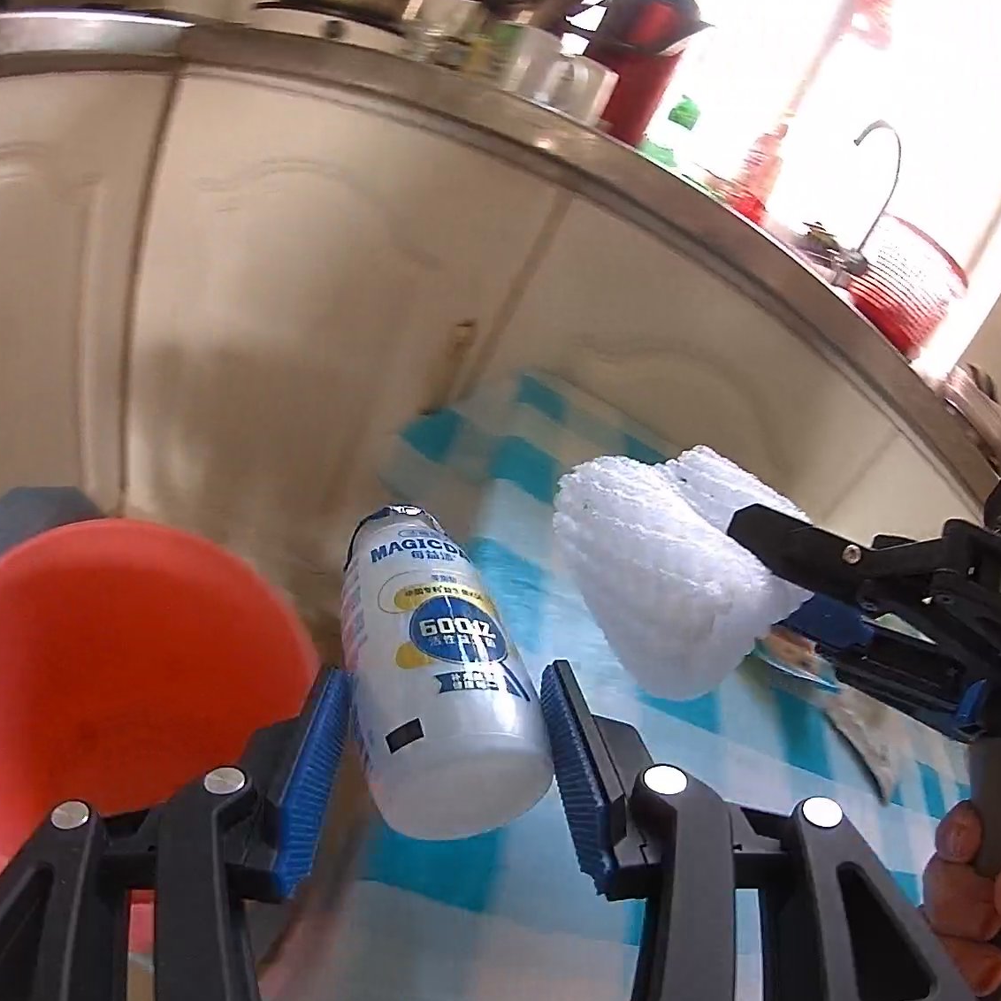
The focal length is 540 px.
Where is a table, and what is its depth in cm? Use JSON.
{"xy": [481, 945], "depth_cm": 13.2}
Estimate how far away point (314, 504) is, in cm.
66.0
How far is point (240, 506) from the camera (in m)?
0.70
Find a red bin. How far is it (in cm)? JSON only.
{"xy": [101, 671], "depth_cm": 33.6}
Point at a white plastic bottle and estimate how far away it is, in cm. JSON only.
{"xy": [441, 671], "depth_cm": 10.6}
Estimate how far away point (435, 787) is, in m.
0.10
